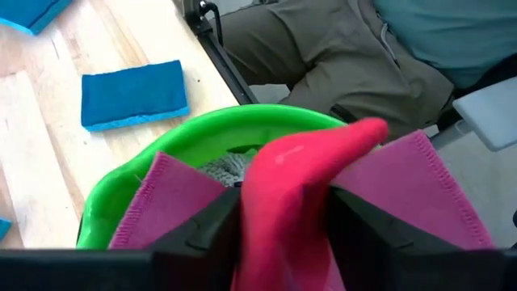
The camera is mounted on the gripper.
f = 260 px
Q: Is the green bucket @ (x=266, y=121) misaligned with the gripper's pointing axis by more than 2 in? Write 1 for yes and 0 for no.
A: 0
Q: As the camera sees it, how much left or right, up or down, and forward or back does the upright red cloth @ (x=295, y=186) need to travel to get to the green bucket @ (x=266, y=121)?
A: 0.3 in to the left, 1.0 in up, 2.4 in forward
